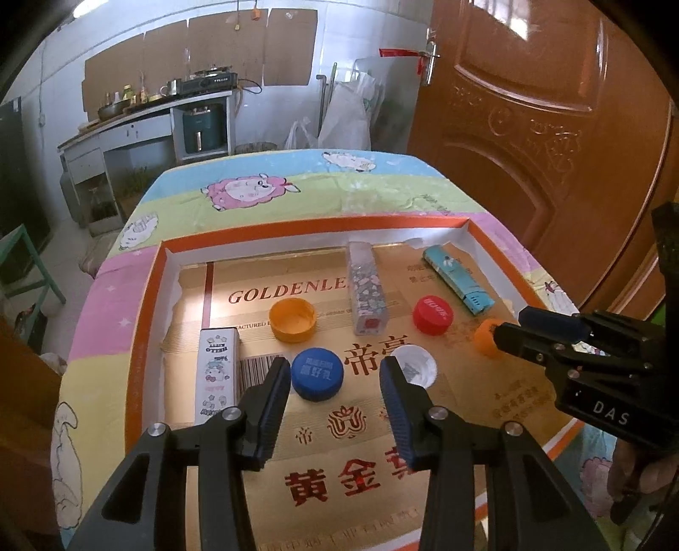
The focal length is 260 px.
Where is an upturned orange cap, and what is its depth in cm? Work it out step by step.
Pixel: (292, 318)
Opposite edges: (268, 320), (316, 320)
Apparent size = 316 − 268 = 48 px
True size ≈ 3.0 cm
Distance from the camera = focal length × true size ÷ apparent size = 260 × 3.0 ÷ 48 = 16.2 cm
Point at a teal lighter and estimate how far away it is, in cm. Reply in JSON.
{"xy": [458, 279], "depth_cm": 20.6}
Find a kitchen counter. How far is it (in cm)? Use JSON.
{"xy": [149, 114], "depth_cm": 85.4}
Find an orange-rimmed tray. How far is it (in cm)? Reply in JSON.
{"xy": [149, 298], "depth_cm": 14.2}
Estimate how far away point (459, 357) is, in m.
0.17
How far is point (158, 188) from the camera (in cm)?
31.5
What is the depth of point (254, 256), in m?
0.21
